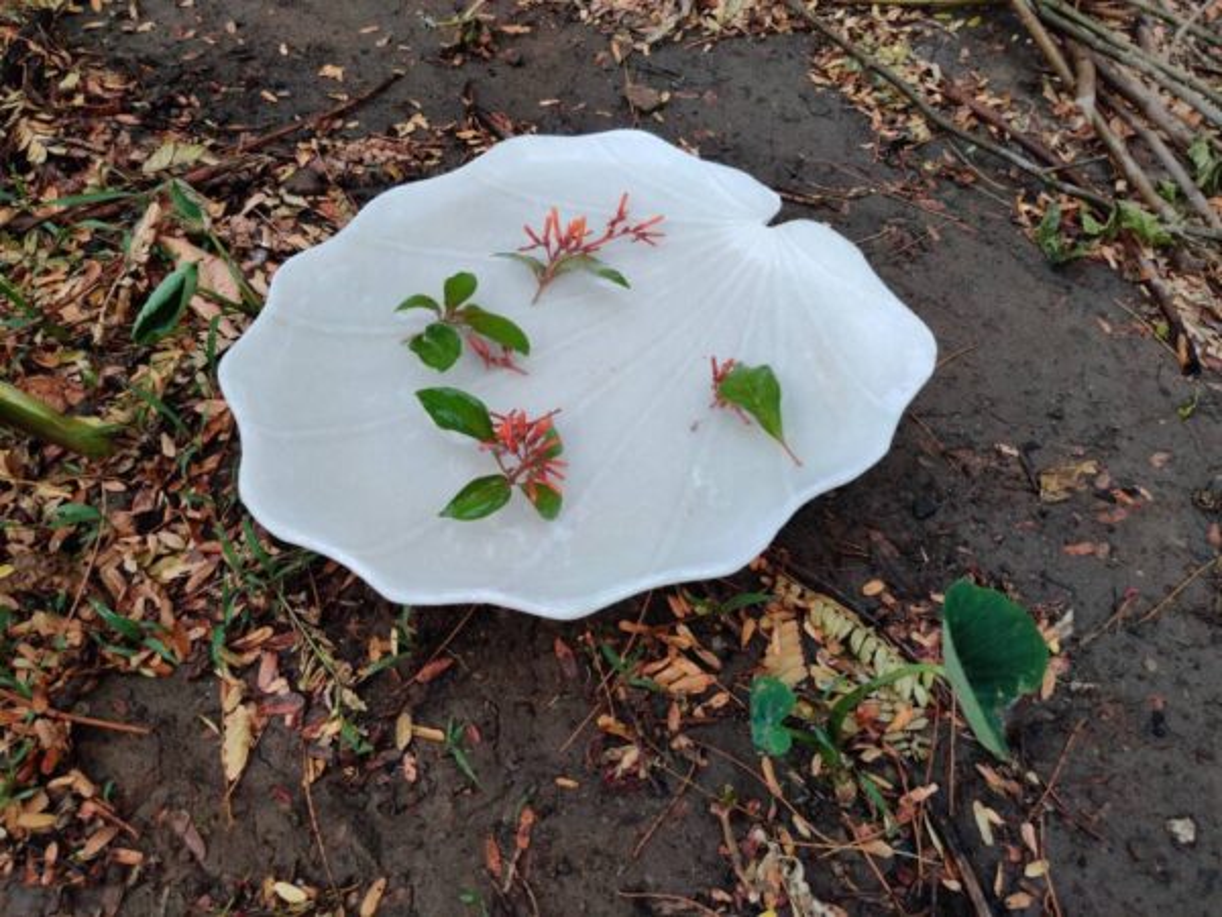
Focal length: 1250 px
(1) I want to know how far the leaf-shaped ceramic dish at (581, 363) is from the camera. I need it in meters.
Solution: About 0.808 m.
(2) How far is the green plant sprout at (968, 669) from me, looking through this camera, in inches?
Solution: About 26.3 in.
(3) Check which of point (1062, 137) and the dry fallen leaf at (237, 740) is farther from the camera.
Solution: Point (1062, 137).
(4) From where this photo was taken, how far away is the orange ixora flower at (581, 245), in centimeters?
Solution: About 84.9 cm.
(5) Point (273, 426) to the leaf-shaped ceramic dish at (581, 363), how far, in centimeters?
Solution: About 19.6 cm.
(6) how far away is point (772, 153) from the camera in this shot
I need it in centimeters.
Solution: About 116.4 cm.
